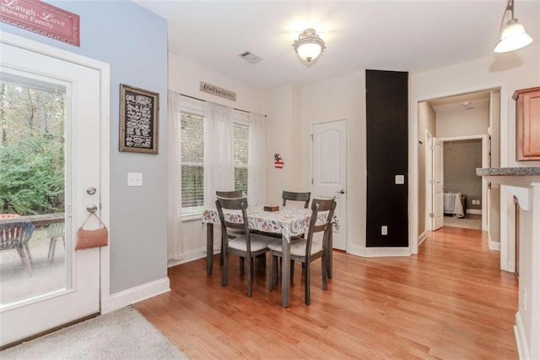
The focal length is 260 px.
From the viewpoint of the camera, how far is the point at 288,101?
4340mm

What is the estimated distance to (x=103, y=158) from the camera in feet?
6.93

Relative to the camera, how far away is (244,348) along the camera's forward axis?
5.63ft

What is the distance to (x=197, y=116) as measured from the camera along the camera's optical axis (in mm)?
3615

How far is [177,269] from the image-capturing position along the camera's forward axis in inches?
126

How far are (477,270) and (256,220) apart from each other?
2.90m

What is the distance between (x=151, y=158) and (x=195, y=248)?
1665mm

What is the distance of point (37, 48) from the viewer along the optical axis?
1.79 meters

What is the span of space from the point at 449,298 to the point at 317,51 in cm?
268

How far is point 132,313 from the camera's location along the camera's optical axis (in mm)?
2123

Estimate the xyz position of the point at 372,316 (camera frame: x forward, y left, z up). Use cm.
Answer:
(211, -85, -113)

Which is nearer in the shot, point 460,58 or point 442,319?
point 442,319

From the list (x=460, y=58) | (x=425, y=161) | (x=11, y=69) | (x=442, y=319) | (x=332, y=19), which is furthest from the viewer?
(x=425, y=161)

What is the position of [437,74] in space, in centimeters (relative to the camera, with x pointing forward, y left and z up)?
(369, -242, 152)

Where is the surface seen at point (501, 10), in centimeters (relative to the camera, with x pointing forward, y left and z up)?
(240, -218, 159)

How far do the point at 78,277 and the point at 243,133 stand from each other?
296cm

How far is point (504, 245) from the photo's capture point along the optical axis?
10.5 ft

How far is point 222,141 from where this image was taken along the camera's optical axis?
3.84 metres

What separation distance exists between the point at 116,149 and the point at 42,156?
486 millimetres

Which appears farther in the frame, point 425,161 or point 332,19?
point 425,161

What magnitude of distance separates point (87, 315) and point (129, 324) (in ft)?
1.23

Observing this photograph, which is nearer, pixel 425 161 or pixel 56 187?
pixel 56 187

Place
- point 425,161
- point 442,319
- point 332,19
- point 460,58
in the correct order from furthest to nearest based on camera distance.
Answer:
point 425,161 → point 460,58 → point 332,19 → point 442,319
